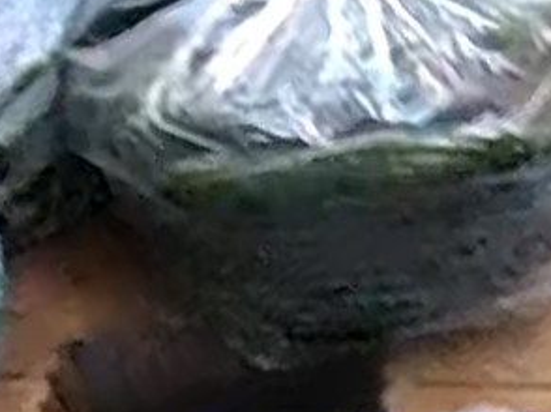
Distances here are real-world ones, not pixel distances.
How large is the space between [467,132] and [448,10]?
10.7cm

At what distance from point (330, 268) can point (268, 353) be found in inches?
3.26

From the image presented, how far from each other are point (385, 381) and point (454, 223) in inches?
4.77

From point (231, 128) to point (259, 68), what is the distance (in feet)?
0.17

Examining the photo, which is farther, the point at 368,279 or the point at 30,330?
the point at 30,330

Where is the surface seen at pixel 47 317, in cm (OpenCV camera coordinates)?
(-18.1, 8.9, 110.0)

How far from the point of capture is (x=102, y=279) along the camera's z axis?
1099mm

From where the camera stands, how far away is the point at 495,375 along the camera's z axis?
0.98 metres

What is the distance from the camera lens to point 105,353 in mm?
1050

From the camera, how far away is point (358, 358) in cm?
97.3

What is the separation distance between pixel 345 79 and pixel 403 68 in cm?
4.3

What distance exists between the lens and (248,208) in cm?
93.4

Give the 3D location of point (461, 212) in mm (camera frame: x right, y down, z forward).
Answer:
(129, 5, 954)

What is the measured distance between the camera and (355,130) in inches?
36.09

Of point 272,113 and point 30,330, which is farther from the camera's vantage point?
point 30,330

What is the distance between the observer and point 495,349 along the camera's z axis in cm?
98.8

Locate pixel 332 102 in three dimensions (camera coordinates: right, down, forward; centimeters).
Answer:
(3.8, -7.0, 92.9)

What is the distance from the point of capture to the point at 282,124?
929 mm

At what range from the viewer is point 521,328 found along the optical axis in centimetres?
99.1

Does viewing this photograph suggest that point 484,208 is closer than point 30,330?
Yes

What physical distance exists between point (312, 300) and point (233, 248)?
0.215ft
